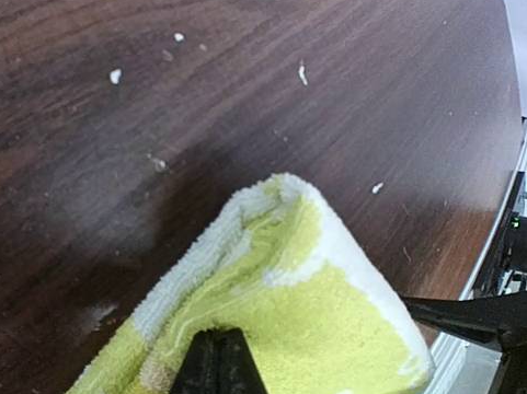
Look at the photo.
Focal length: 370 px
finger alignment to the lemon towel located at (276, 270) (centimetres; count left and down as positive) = -1.3, -2.8
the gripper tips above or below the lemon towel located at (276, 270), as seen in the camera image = below
